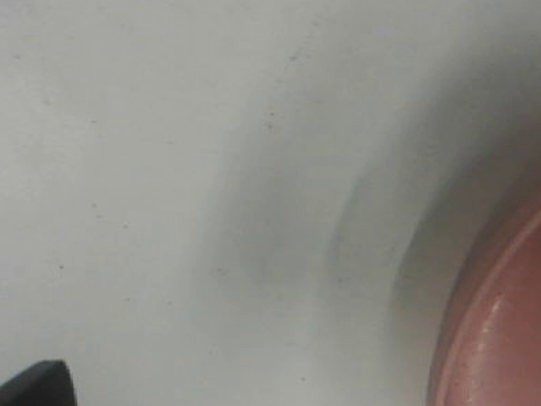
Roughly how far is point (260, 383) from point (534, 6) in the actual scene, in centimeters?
14.3
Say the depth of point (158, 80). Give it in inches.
7.9
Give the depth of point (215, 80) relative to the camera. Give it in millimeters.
200
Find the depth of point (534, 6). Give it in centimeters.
20.0
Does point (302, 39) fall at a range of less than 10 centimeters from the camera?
No.
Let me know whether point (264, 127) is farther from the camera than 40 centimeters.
No.
